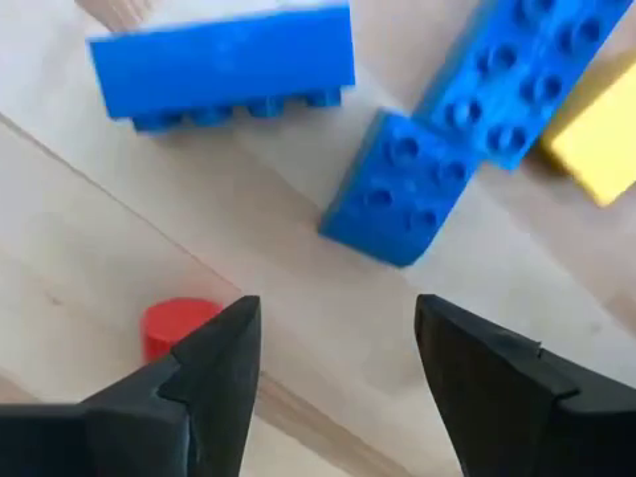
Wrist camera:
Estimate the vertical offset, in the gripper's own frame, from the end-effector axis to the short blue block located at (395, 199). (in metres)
0.021 metres up
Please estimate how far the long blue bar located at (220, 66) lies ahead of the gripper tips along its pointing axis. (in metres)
roughly 0.022 metres
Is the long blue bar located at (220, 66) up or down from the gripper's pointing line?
up
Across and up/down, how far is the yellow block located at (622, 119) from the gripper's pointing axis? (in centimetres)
8.3 centimetres right, 4.5 centimetres up
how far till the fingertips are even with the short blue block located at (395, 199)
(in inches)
roughly 1.3 inches
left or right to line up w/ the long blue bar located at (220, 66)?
left
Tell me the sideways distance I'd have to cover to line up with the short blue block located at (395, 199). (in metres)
0.017 metres right
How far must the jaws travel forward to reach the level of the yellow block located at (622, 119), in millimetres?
roughly 35 millimetres
